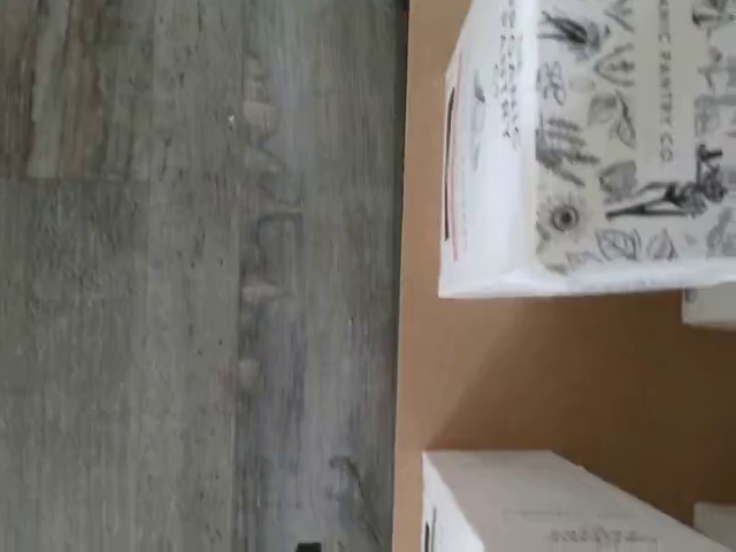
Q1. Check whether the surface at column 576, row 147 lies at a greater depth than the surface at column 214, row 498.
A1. no

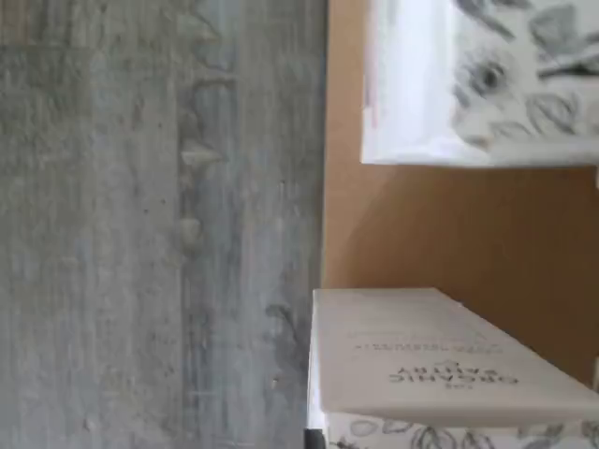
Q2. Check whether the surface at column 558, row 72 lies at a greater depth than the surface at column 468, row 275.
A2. no

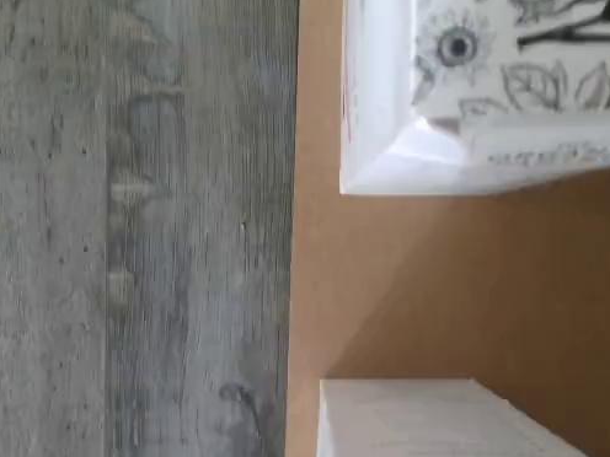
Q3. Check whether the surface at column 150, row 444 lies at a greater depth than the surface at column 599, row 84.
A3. yes

